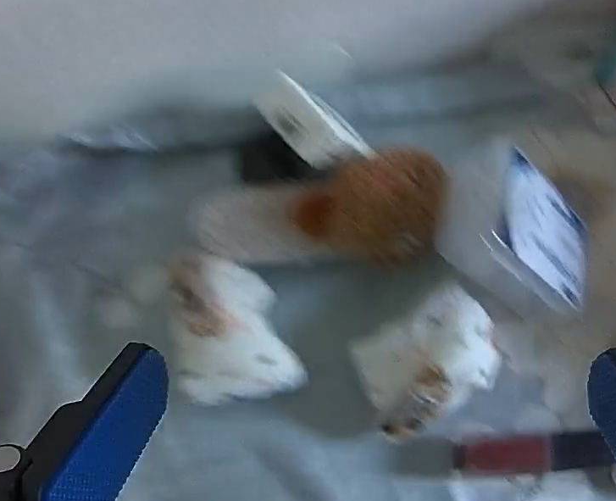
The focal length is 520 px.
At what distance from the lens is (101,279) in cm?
27.2

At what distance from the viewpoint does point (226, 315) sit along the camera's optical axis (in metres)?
0.225

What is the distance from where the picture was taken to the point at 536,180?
22.5 cm

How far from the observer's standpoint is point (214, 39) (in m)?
0.252

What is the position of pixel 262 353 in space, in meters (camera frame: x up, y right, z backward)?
(-0.046, -0.021, -0.232)

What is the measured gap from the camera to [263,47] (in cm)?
26.5

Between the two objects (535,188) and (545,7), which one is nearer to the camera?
(535,188)

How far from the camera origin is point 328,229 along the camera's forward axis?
24.0 centimetres

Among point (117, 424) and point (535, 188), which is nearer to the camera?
point (117, 424)

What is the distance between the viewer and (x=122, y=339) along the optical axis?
0.259m

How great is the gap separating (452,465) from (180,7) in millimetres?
260

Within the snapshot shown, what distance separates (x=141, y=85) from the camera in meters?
0.264

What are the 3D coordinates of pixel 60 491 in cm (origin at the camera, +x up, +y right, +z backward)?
(-3.9, -4.1, -7.2)

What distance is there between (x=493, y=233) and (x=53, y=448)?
0.186 meters

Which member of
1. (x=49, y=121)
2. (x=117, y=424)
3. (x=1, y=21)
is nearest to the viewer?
(x=117, y=424)

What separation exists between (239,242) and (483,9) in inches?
7.63

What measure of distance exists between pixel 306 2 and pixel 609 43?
234 millimetres

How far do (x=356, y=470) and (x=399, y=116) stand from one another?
0.195 meters

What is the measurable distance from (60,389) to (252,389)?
0.346 ft

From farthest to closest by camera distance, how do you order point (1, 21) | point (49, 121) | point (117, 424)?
1. point (49, 121)
2. point (1, 21)
3. point (117, 424)

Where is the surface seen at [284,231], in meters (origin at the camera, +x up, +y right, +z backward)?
(0.009, -0.011, -0.244)

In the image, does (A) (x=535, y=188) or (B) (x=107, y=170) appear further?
(B) (x=107, y=170)

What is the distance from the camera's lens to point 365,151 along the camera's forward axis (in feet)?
0.853
